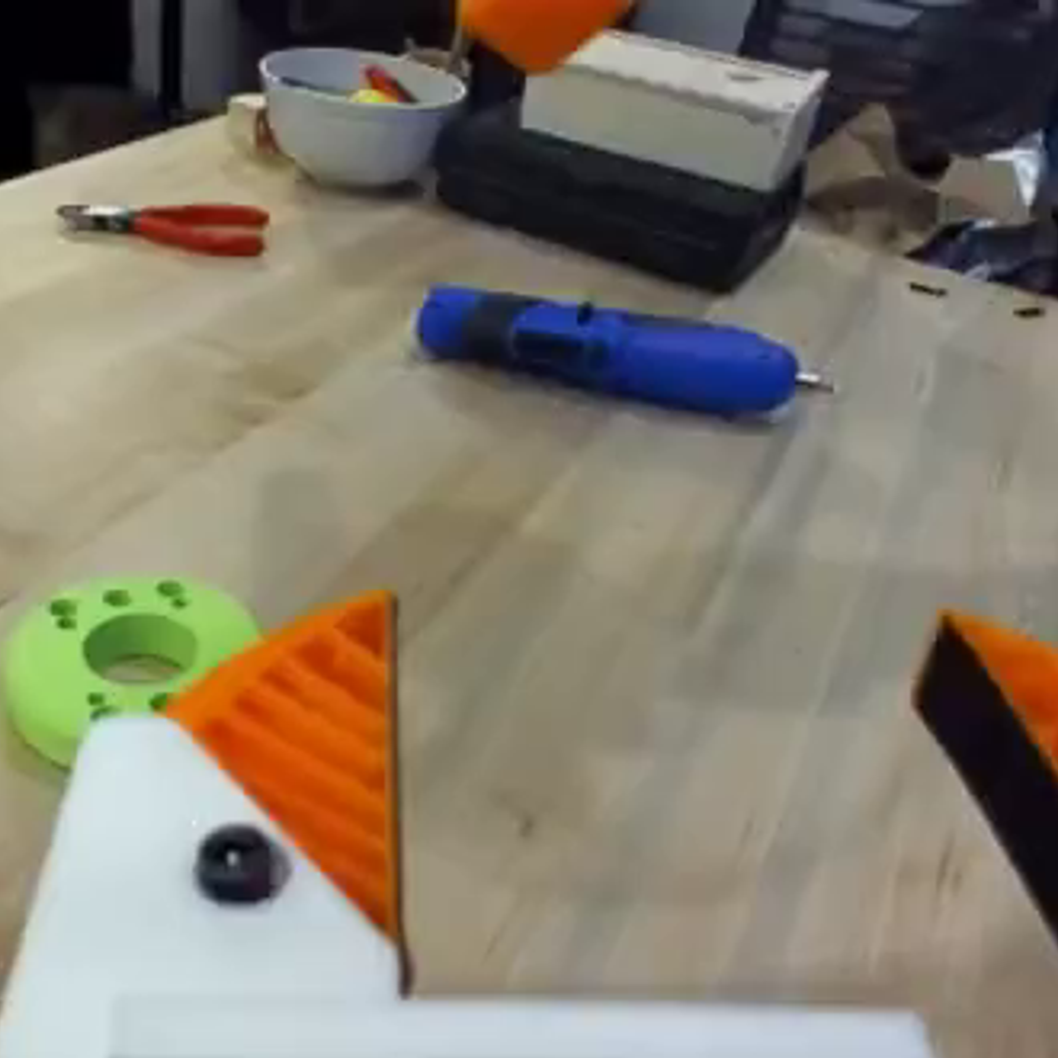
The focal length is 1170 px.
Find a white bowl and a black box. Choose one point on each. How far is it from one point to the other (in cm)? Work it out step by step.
White bowl: pixel (351, 113), depth ≈ 80.1 cm
Black box: pixel (607, 200), depth ≈ 78.8 cm
Gap across the image ≈ 18.5 cm
Depth gap = 80.1 − 78.8 = 1.3 cm
Total distance = √(gap across the image² + depth gap²) = √(18.5² + 1.3²) = 18.5 cm
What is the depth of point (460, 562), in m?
0.496
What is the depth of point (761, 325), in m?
0.751
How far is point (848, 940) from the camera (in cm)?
35.9
